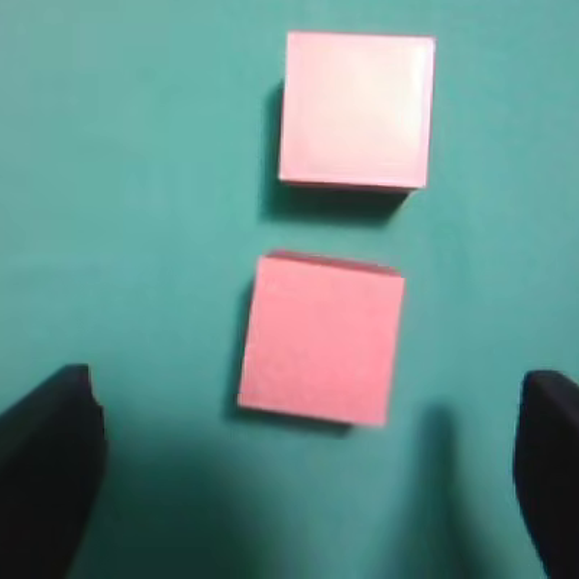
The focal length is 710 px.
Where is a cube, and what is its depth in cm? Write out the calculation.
Location: (322, 337)
Edges: (246, 328), (395, 349)
Size in pixels = √((395 − 246)² + (349 − 328)²) = 150 px
Physical size ≈ 3.1 cm
Depth = focal length × physical size ÷ size in pixels = 710 × 3.1 ÷ 150 = 14.7 cm
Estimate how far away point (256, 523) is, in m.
0.178
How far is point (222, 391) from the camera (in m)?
0.179
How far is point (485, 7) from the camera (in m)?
0.179
